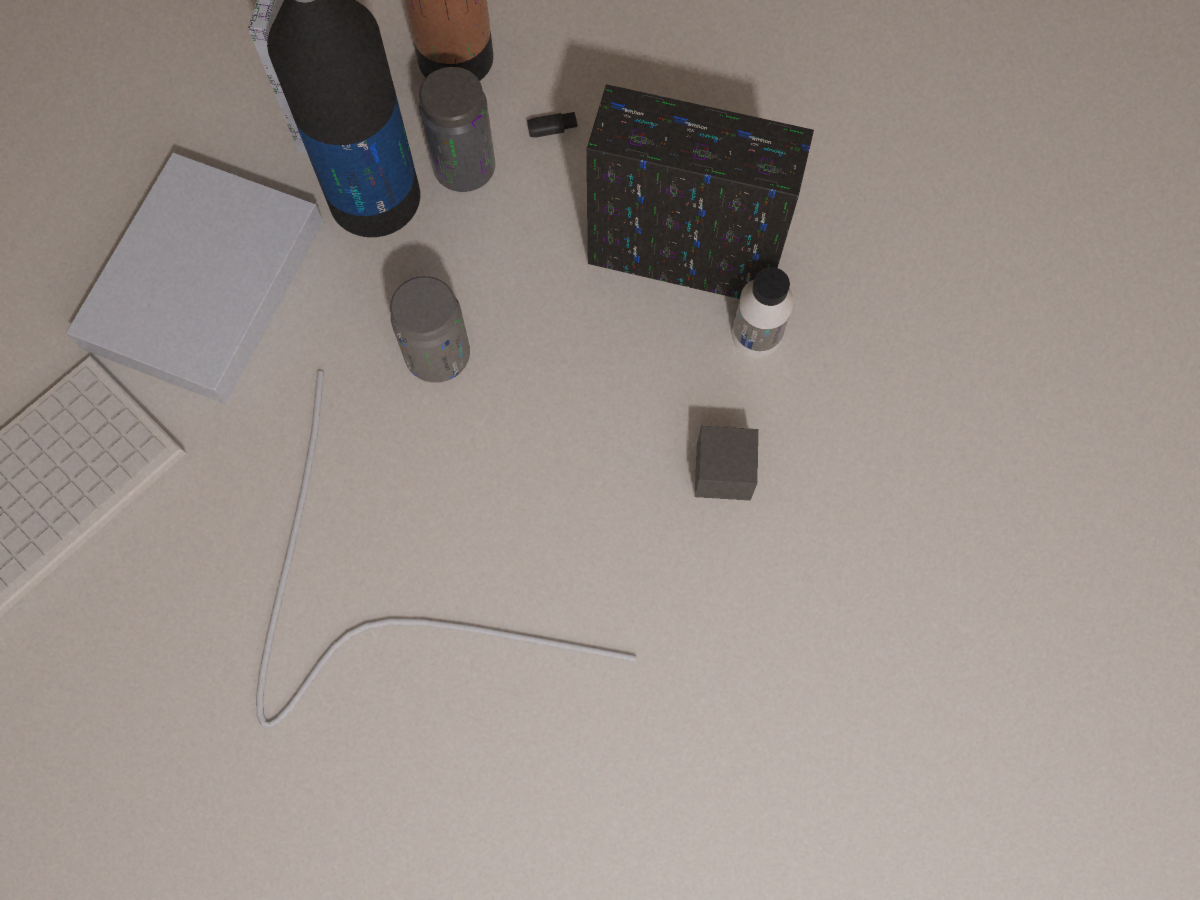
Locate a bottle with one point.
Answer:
[763, 313]

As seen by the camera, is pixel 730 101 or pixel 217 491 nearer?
pixel 217 491

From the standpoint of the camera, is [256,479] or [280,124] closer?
[256,479]

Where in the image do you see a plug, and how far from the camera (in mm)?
(551, 124), 1193 mm

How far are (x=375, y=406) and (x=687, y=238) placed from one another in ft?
1.034

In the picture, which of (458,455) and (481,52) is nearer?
(458,455)

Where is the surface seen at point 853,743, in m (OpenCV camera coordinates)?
(0.208, 0.241, 1.015)

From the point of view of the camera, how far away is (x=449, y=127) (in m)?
1.081

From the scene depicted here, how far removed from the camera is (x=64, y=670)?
3.390ft

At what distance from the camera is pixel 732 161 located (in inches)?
38.31

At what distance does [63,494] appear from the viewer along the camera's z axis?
3.497 ft

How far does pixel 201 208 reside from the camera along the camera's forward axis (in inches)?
44.80

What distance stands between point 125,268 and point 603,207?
0.438 meters

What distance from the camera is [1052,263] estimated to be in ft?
3.810

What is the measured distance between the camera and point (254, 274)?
3.661ft

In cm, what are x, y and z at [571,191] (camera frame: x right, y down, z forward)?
(-2.7, -24.8, 118.5)

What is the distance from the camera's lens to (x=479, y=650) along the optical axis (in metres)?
1.040

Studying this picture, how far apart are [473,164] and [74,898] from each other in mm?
704

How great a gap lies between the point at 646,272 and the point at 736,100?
21.6 cm
